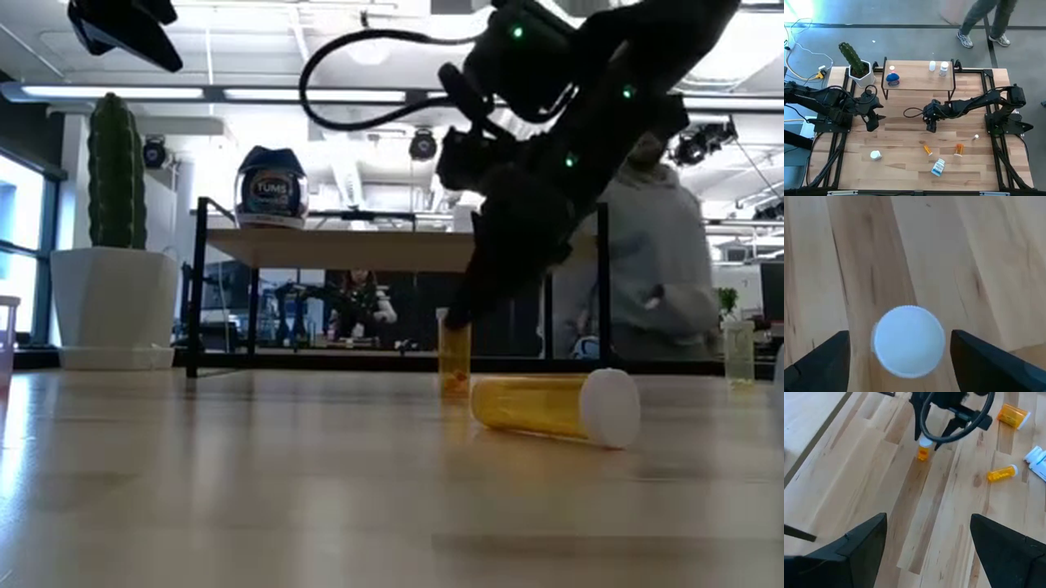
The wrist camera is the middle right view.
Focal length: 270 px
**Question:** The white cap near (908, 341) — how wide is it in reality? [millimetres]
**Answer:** About 27 mm.

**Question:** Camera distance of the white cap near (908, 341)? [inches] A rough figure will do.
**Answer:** About 4 in.

